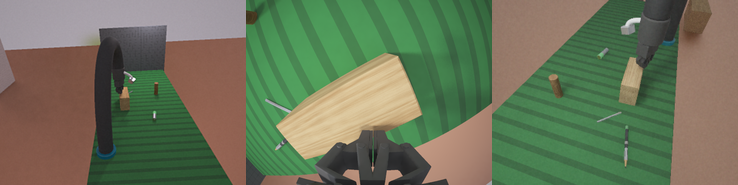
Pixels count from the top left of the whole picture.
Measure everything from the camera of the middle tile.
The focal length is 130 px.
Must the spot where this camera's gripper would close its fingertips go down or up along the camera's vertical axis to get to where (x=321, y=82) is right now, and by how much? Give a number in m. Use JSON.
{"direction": "up", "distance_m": 0.057}

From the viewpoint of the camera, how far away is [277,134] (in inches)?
9.09

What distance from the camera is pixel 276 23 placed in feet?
0.499

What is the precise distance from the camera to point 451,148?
111.5cm

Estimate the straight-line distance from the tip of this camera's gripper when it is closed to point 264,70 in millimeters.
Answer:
232

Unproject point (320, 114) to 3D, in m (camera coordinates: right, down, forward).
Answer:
(-0.043, 0.019, 0.105)

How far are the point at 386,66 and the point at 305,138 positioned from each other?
0.108 metres

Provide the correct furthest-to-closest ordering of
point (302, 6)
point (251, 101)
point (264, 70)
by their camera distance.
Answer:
point (251, 101) → point (264, 70) → point (302, 6)

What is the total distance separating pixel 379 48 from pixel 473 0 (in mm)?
213

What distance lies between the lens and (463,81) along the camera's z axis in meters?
0.183

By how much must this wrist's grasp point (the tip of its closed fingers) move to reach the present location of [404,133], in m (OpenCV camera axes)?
(0.062, 0.035, 0.114)

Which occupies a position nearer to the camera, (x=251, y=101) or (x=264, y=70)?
(x=264, y=70)

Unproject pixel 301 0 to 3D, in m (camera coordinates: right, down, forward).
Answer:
(-0.107, -0.146, 0.142)

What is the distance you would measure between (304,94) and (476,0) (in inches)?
14.40

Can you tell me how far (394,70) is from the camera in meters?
0.091

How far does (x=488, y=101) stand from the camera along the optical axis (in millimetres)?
195

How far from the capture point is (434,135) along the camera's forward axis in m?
0.221

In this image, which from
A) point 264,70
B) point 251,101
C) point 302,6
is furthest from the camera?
point 251,101

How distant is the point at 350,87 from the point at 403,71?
4.3cm

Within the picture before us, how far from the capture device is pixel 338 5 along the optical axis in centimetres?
14.8

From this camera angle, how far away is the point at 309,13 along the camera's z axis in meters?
0.151

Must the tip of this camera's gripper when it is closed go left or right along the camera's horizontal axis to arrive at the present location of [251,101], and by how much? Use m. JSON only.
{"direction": "left", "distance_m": 0.279}

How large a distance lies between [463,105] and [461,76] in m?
0.063

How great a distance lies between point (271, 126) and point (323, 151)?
206mm

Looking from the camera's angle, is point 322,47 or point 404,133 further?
point 404,133

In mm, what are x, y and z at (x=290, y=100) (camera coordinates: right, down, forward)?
(-145, 15, 200)
